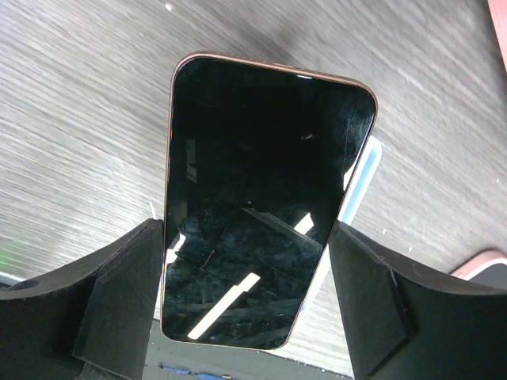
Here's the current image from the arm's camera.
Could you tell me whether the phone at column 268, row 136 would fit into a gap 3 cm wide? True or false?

false

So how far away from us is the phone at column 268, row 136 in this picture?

It's roughly 11.7 cm from the lens.

